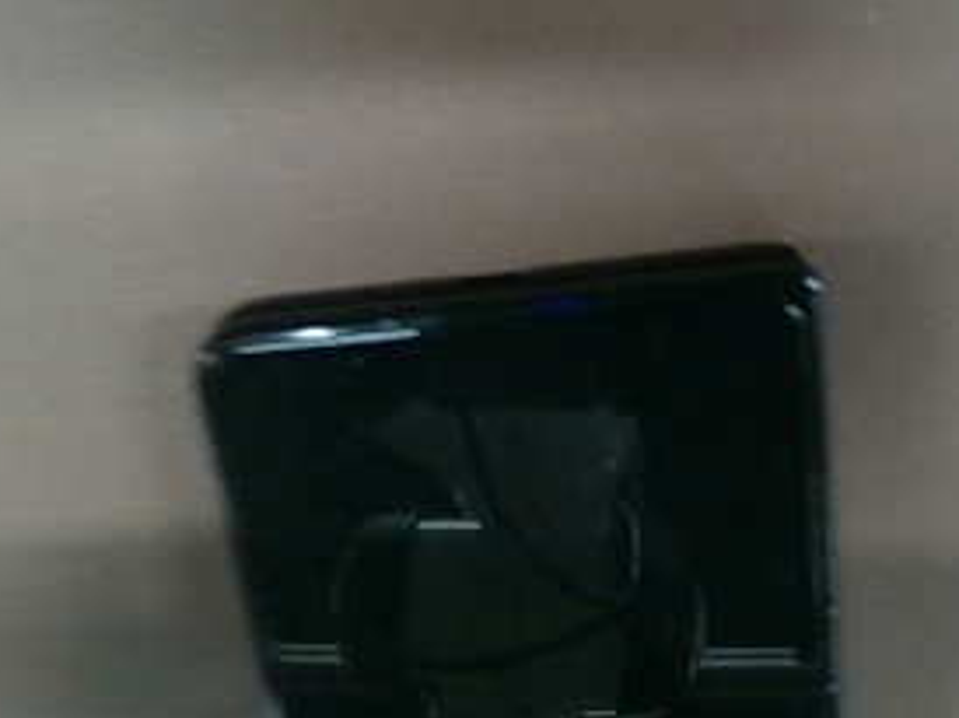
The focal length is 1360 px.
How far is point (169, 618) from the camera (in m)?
0.17
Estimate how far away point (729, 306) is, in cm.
14.7
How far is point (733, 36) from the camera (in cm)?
14.7
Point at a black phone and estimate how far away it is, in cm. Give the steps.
Location: (526, 502)
Opposite edges: (274, 701), (837, 675)
Span in pixels = √((837 - 274)² + (701 - 675)²) = 564 px
Physical span ≈ 6.8 cm
Distance = focal length × physical span / span in pixels = 1360 × 6.8 / 564 = 16.4 cm
